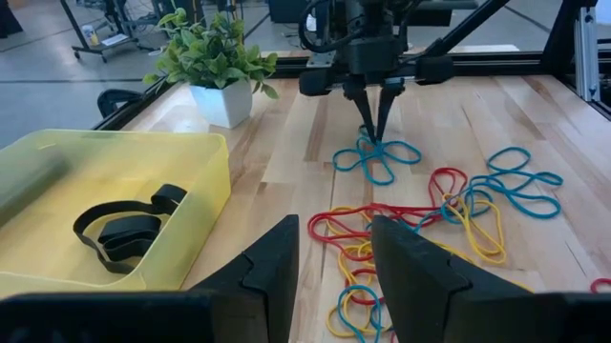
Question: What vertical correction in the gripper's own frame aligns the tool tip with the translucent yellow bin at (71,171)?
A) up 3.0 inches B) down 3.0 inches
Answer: B)

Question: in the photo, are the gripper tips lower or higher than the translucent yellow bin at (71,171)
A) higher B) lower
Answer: B)

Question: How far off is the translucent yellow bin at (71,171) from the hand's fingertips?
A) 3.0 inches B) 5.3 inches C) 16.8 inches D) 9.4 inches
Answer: C)

